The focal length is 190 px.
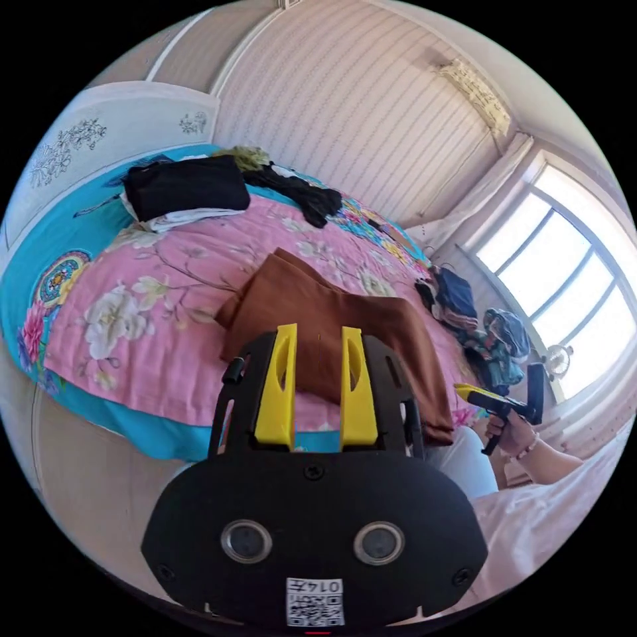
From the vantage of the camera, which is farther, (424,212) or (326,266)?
(424,212)

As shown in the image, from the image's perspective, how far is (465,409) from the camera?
1.533ft

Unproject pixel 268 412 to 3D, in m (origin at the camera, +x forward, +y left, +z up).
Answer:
(0.068, 0.021, -0.035)

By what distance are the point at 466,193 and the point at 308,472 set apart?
2.630 metres

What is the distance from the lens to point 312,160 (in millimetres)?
1252

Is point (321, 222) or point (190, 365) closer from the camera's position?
point (190, 365)

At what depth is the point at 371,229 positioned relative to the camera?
1049 millimetres

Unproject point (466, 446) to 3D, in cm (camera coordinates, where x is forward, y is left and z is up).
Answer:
(36.0, -40.8, -33.9)

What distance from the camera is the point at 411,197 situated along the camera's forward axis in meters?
1.536

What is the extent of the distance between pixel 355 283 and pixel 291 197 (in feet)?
1.774

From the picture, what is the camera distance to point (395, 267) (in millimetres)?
777

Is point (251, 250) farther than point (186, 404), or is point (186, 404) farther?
point (251, 250)

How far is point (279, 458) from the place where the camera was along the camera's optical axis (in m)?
0.049

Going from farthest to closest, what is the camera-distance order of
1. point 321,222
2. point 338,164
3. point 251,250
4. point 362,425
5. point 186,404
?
point 338,164
point 321,222
point 251,250
point 186,404
point 362,425

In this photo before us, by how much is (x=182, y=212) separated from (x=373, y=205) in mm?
1851

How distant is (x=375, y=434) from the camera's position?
0.061 meters

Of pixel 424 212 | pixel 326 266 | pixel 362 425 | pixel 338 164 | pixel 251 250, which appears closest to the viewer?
pixel 362 425

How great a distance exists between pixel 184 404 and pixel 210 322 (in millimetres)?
119

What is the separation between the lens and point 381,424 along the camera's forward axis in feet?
0.211

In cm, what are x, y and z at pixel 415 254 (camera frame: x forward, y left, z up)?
(128.0, -72.9, 54.7)

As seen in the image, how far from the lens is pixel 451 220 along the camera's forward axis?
4.981 feet

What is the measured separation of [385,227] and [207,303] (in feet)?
4.647

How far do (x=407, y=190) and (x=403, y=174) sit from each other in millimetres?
183
